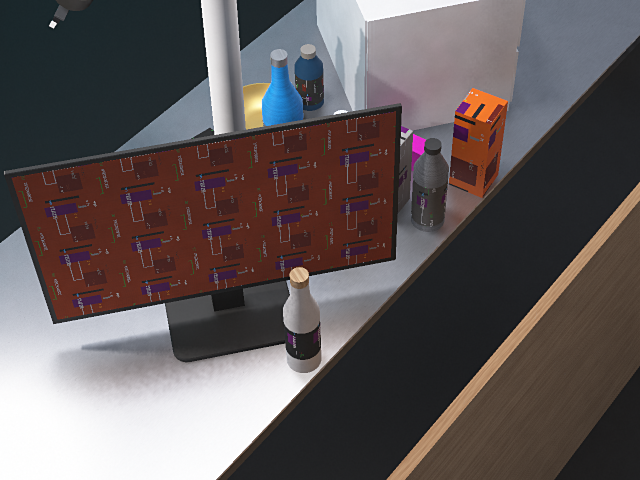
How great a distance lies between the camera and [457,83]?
91.23 inches

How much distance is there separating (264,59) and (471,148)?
1.871 feet

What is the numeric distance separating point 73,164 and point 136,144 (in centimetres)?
64.3

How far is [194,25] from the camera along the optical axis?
3577 millimetres

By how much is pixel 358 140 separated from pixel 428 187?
0.32 m

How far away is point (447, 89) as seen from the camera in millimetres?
2323

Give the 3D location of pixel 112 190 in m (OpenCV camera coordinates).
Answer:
(-0.313, -0.075, 1.796)

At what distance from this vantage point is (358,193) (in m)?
1.92

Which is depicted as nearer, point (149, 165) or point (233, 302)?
point (149, 165)

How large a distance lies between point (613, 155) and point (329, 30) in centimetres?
106.6

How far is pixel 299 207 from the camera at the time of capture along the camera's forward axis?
1.92 meters

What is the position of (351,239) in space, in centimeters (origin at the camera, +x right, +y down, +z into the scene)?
(5.3, -0.1, 200.9)

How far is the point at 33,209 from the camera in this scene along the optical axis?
1.79 metres

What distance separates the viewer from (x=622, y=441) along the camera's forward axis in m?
2.63

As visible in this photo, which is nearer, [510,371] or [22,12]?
[510,371]

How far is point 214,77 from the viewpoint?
6.230 ft

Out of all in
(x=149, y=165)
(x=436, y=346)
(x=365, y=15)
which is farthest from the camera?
(x=436, y=346)
